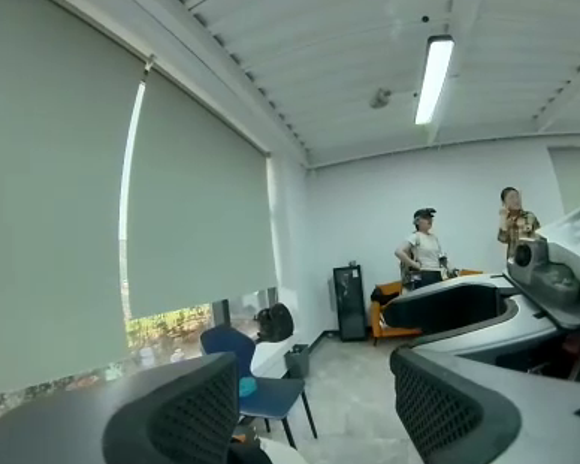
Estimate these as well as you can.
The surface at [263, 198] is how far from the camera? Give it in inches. 112.5 inches
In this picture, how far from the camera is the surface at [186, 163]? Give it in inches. 67.0 inches
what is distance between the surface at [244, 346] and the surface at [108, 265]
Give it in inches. 38.6 inches
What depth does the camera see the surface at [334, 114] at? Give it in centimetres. 283.7 centimetres
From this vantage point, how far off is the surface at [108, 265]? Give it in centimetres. 104.9 centimetres
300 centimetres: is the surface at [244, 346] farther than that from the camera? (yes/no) no
